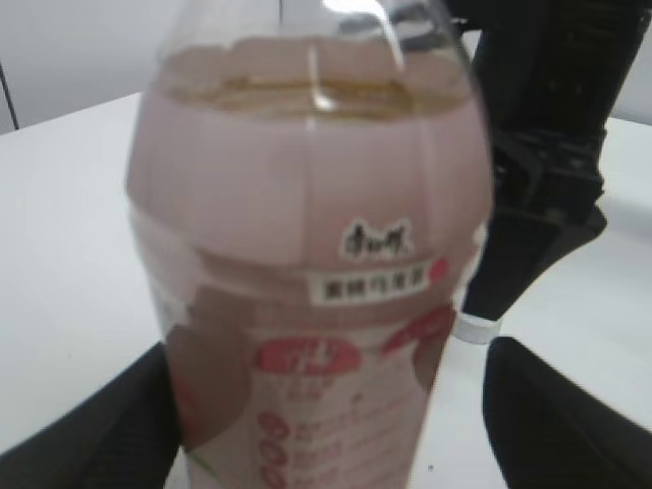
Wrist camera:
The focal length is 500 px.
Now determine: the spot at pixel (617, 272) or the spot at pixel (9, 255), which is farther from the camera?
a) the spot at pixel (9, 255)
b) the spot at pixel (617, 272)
b
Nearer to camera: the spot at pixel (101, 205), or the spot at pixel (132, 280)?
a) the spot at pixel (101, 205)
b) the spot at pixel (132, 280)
b
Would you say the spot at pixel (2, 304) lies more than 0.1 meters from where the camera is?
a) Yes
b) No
a
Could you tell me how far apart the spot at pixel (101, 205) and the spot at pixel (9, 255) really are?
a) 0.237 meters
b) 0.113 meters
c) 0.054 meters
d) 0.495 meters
c
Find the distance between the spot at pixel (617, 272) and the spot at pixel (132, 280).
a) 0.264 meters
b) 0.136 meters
a
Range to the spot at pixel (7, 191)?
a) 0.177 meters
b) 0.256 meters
b
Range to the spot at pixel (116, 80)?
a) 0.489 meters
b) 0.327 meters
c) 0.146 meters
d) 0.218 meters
a
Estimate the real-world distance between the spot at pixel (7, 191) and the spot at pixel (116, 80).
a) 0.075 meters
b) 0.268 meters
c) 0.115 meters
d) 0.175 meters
b
